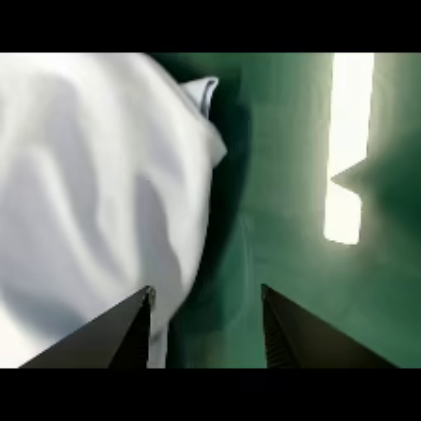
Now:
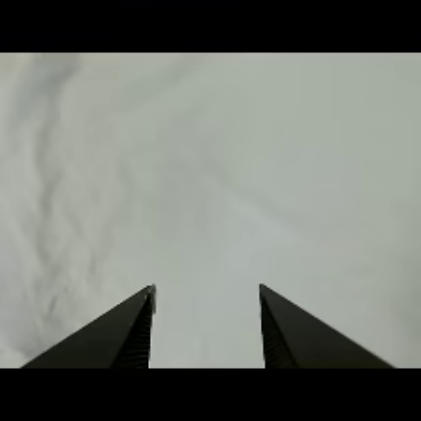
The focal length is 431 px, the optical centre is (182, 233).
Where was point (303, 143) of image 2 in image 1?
[310, 199]
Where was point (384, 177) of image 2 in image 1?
out of view
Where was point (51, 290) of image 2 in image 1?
hidden
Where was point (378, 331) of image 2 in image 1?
out of view
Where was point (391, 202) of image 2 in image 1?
out of view
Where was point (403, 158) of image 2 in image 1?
out of view
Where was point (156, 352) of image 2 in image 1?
out of view
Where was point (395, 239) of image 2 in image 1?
out of view
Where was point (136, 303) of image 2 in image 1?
on the gripper
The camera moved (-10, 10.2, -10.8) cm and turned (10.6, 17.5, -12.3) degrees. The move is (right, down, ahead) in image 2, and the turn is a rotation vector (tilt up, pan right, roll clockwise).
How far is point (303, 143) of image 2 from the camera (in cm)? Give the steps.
In image 1: (310, 199)
Lens distortion: small
Corrected for the turn = (310, 199) rotated by (-10.6, -17.5, 12.3) degrees = (171, 292)
Parallax in y = 292 - 143 = 149 px
Pixels from centre = 292 - 233 = 59 px
Depth = (focal length × move down - pixels from centre × move ahead) / parallax = (431 × 10.2 - 59 × (-10.8)) / 149 = (4396.2 - (-637.2)) / 149 = 5033.4 / 149 = 33.8 cm
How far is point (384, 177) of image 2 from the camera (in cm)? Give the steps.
In image 1: out of view, so can't triangulate
Estimated depth ≈ 31.6 cm
